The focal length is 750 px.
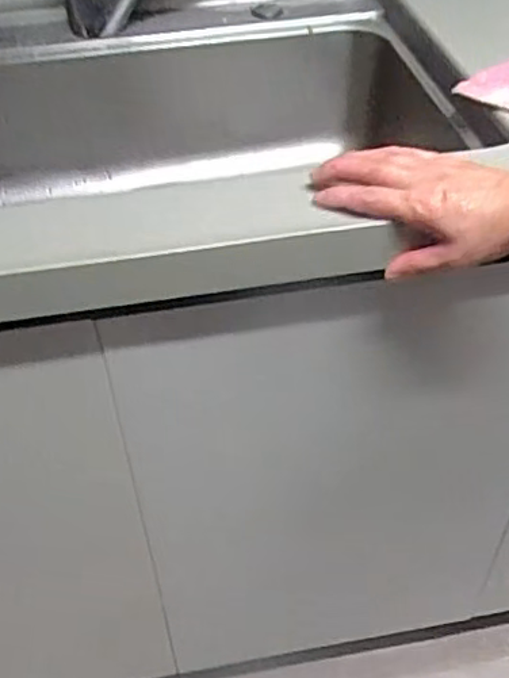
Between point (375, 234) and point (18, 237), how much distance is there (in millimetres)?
247

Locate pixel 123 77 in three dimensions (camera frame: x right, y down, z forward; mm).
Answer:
(-148, -295, 866)

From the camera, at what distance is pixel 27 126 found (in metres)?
0.882

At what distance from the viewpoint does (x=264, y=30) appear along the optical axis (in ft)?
2.821

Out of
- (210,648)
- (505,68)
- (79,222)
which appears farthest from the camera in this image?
(210,648)

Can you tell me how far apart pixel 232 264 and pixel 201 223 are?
3.6cm

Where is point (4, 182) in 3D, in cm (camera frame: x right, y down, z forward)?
(-29.8, -18.7, 90.3)

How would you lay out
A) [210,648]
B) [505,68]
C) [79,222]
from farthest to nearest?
[210,648], [505,68], [79,222]

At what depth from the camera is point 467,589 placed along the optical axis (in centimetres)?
99.7

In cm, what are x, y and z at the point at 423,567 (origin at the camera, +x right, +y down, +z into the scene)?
(21.8, 29.7, 96.4)

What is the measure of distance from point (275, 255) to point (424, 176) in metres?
0.117

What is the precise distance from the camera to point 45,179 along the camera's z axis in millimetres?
906

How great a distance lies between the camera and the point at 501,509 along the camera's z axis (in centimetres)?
91.8

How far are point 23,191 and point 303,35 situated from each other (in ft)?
1.213

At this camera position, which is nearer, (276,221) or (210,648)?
(276,221)

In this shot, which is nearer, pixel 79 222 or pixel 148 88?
pixel 79 222

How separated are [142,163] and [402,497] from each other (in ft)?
1.695

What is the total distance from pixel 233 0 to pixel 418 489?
1.986 ft

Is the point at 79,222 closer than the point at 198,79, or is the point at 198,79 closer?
the point at 79,222

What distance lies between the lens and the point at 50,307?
532mm

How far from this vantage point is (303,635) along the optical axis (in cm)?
101.9

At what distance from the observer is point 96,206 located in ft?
1.744

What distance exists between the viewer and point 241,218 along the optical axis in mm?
536
